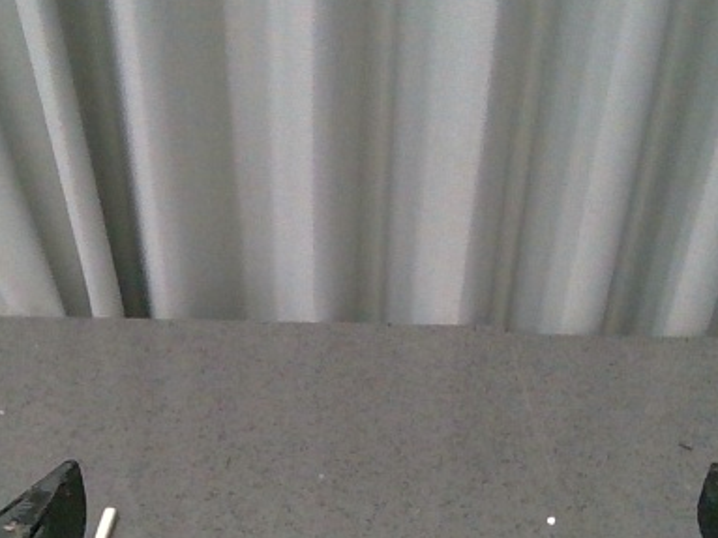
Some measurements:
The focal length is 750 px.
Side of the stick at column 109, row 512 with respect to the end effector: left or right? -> Left
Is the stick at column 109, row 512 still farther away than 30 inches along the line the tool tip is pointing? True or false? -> False
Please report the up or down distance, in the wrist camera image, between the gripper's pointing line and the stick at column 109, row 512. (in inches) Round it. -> 11 inches down
